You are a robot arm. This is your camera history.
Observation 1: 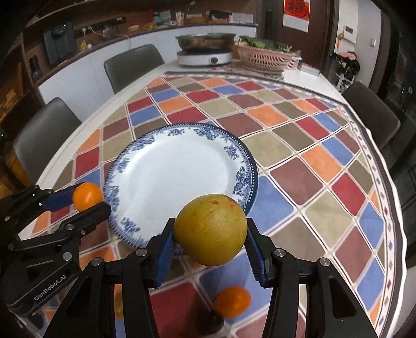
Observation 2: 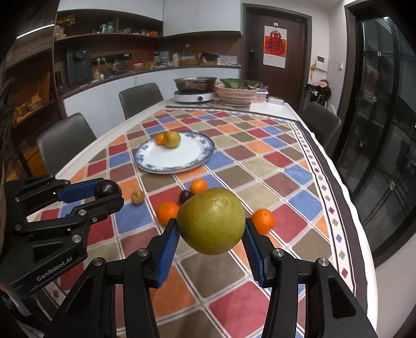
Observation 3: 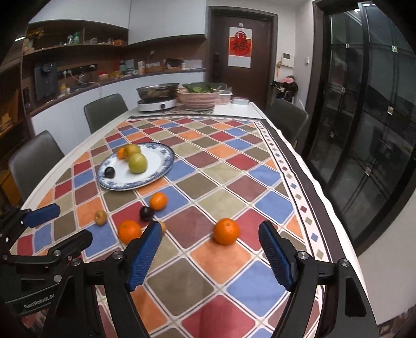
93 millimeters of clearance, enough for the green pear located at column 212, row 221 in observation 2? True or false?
true
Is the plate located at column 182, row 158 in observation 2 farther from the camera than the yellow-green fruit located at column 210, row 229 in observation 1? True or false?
true
